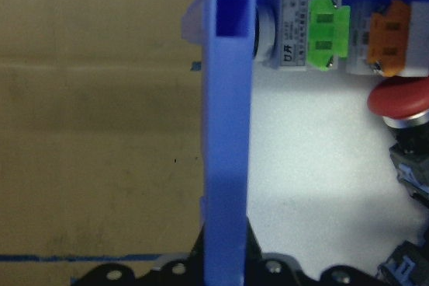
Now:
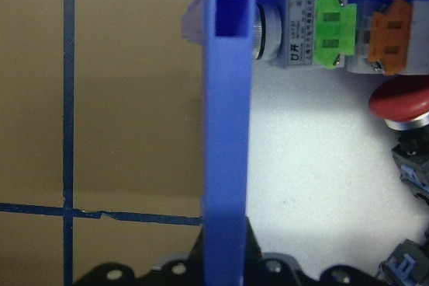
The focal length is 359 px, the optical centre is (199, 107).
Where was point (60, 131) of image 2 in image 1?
out of view
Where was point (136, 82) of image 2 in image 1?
out of view
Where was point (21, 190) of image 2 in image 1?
out of view
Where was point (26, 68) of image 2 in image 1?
out of view
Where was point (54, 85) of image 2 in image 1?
out of view
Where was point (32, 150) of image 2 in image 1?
out of view
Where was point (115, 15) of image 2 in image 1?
out of view
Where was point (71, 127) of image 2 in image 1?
out of view
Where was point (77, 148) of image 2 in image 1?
out of view
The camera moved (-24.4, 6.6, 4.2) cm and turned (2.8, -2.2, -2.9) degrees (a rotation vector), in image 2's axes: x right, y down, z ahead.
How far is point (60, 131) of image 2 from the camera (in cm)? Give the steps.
Same point in image 1: out of view, so can't triangulate
Estimated depth ≈ 35.8 cm
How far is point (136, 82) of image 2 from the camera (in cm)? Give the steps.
Same point in image 1: out of view, so can't triangulate
Estimated depth ≈ 34.8 cm
